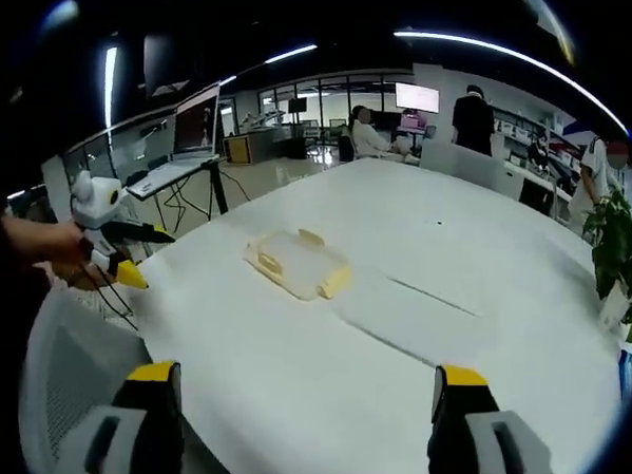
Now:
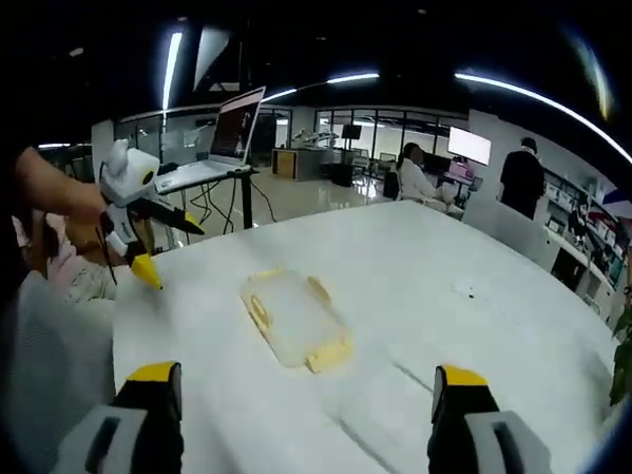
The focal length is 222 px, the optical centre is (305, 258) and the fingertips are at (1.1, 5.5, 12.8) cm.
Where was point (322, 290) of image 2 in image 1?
[315, 238]
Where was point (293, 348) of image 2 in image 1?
[306, 285]
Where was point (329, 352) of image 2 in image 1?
[336, 278]
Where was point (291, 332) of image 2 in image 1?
[301, 273]
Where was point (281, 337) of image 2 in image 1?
[292, 279]
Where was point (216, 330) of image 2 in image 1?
[234, 291]
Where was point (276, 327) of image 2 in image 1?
[286, 273]
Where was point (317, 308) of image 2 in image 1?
[313, 254]
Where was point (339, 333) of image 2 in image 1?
[339, 265]
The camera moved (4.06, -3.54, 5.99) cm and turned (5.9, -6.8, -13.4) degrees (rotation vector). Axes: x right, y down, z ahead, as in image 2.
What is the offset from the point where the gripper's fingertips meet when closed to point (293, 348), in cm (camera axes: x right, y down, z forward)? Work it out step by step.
In image 1: (306, 285)
Lens distortion: too large to triangulate
Depth by eye ~ 25.7 cm
Right of the camera ~ -1.4 cm
Down from the camera ~ 11.1 cm
From the fingertips = (right, down, depth) - fingertips = (-1.4, 11.1, 25.7) - (1.1, 5.5, 12.8) = (-2.5, 5.6, 12.9) cm
Would the fingertips close on that exact spot? no
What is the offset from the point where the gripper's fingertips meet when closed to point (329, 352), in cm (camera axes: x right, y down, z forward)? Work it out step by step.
In image 1: (336, 278)
Lens distortion: too large to triangulate
Depth by eye ~ 25.2 cm
Right of the camera ~ 2.9 cm
Down from the camera ~ 11.3 cm
From the fingertips = (right, down, depth) - fingertips = (2.9, 11.3, 25.2) - (1.1, 5.5, 12.8) = (1.8, 5.8, 12.4) cm
Would the fingertips close on that exact spot? no
